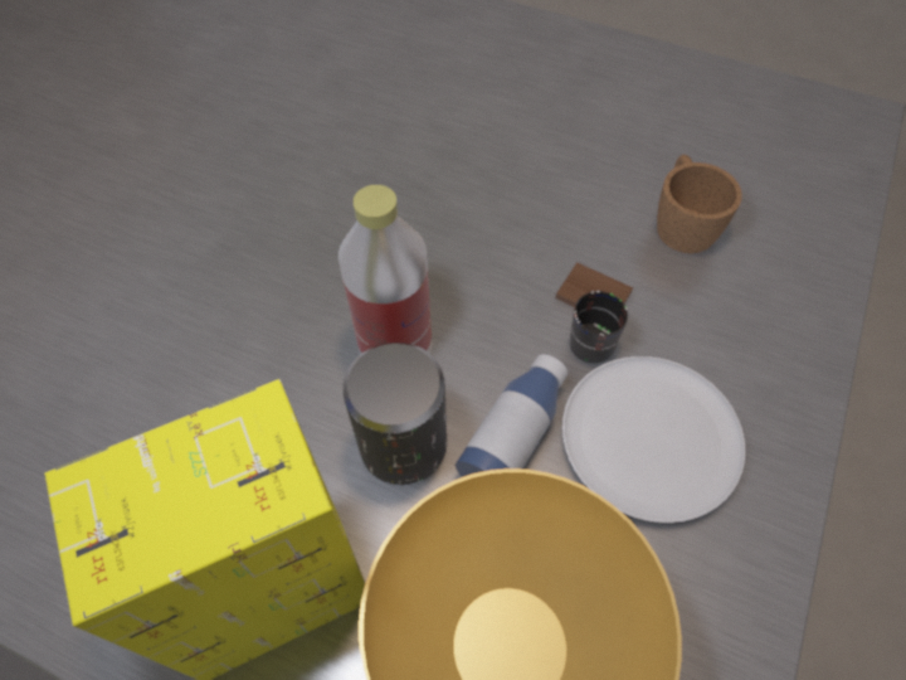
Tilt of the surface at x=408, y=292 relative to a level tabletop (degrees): 90
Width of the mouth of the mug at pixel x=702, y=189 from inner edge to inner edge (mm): 63
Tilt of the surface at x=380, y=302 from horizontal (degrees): 90
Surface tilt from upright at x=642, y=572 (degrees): 16
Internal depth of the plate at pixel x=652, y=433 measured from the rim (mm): 9
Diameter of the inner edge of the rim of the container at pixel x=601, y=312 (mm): 44
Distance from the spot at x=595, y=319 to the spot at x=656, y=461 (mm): 142
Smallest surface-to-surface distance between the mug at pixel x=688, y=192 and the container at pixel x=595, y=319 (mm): 115
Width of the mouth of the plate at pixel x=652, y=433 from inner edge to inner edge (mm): 147
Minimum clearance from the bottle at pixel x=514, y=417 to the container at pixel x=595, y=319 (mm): 31
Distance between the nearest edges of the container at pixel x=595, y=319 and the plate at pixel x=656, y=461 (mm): 7
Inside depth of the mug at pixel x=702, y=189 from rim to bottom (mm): 54
